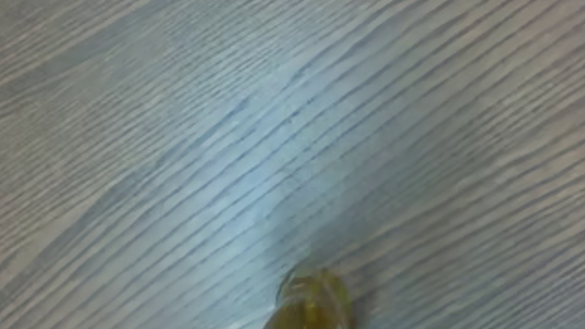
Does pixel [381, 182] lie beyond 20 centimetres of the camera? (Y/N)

Y

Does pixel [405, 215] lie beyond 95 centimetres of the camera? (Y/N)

N

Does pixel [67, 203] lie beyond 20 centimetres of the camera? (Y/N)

Y

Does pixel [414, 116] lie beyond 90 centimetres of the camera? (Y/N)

N

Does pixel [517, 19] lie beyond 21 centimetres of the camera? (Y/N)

Y

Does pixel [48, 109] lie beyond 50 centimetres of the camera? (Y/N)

N

